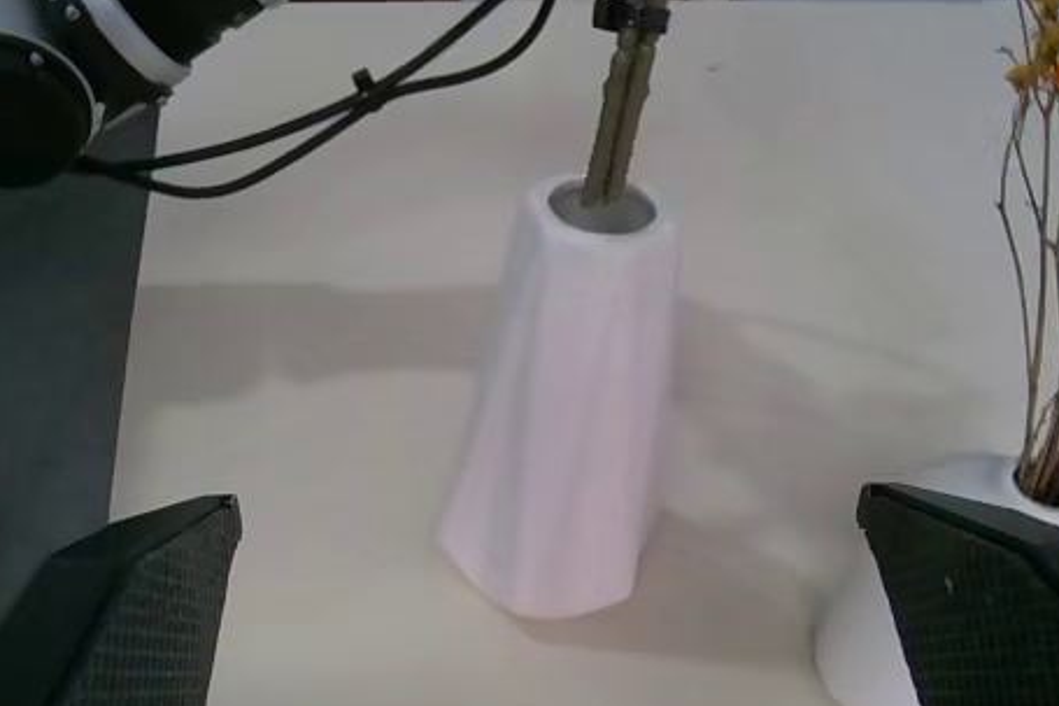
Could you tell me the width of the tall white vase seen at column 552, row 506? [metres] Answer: 0.056 m.
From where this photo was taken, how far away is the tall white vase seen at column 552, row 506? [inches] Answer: 11.1 in.
